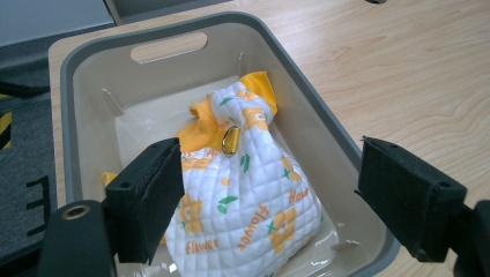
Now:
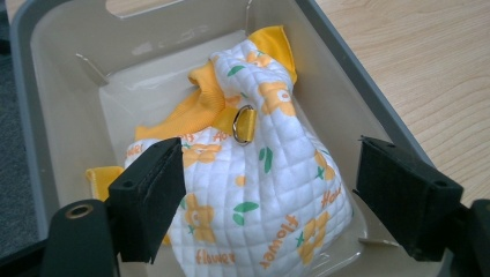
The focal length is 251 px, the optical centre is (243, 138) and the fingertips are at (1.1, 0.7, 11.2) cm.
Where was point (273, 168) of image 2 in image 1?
[250, 168]
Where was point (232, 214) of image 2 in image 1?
[217, 205]
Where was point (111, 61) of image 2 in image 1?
[127, 96]
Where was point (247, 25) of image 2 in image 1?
[240, 72]
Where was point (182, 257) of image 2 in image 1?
[174, 250]
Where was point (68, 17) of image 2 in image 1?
[102, 61]
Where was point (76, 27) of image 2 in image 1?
[106, 68]
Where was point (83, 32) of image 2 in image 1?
[110, 73]
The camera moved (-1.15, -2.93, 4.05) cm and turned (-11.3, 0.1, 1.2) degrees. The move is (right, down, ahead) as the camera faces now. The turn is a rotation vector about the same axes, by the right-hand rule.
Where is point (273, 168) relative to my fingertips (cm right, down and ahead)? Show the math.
Same point in image 1: (250, 168)
Lens distortion: small
Corrected for the turn = (250, 168) rotated by (11.3, -0.1, -1.2) degrees = (250, 118)
Disparity in y = 118 - 168 = -50 px
Pixels from centre = 118 - 138 = -20 px
Depth = (focal length * move down - pixels from centre * move ahead) / disparity = (251 * (-2.93) - (-20) * 4.05) / (-50) = (-735.43 - (-81)) / (-50) = -654.43 / (-50) = 13.1 cm
Right of the camera = (x - centre x) * depth / focal length = (273 - 243) * 13.1 / 251 = 1.6 cm
Down from the camera = (y - centre y) * depth / focal length = (168 - 138) * 13.1 / 251 = 1.6 cm
Offset = (right, down, depth) - fingertips = (1.6, 1.6, 13.1) - (1.1, 0.7, 11.2) = (0.5, 0.9, 1.9) cm
Between the fingers? maybe
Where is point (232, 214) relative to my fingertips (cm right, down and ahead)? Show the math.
Same point in image 1: (217, 205)
Lens distortion: small
Corrected for the turn = (217, 205) rotated by (11.3, -0.1, -1.2) degrees = (218, 155)
Disparity in y = 155 - 214 = -59 px
Pixels from centre = 155 - 138 = 17 px
Depth = (focal length * move down - pixels from centre * move ahead) / disparity = (251 * (-2.93) - 17 * 4.05) / (-59) = (-735.43 - 68.85) / (-59) = -804.28 / (-59) = 13.6 cm
Right of the camera = (x - centre x) * depth / focal length = (232 - 243) * 13.6 / 251 = -0.6 cm
Down from the camera = (y - centre y) * depth / focal length = (214 - 138) * 13.6 / 251 = 4.1 cm
Offset = (right, down, depth) - fingertips = (-0.6, 4.1, 13.6) - (1.1, 0.7, 11.2) = (-1.7, 3.4, 2.4) cm
Between the fingers? no
